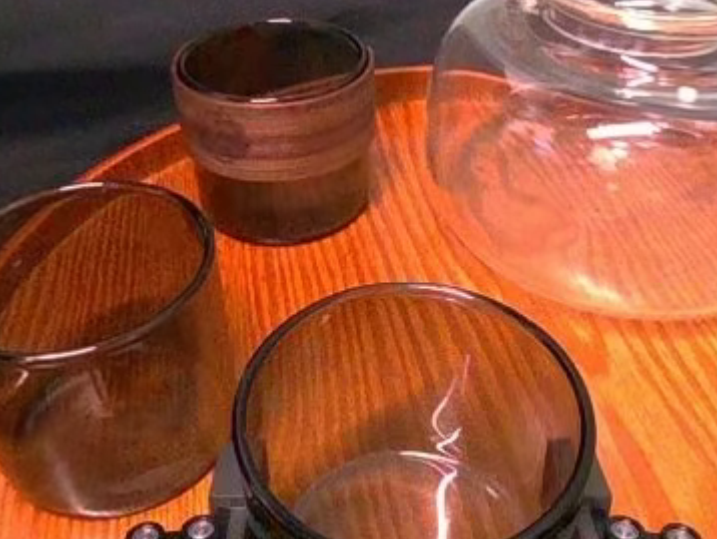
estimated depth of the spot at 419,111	35.5 centimeters
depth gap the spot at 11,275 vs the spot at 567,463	4.5 centimeters
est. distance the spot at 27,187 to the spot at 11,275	13.4 centimeters
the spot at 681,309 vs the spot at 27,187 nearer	The spot at 681,309
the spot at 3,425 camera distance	18.3 centimeters
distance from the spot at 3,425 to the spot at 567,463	12.6 centimeters
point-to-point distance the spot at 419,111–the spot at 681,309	16.3 centimeters
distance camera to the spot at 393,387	18.8 centimeters
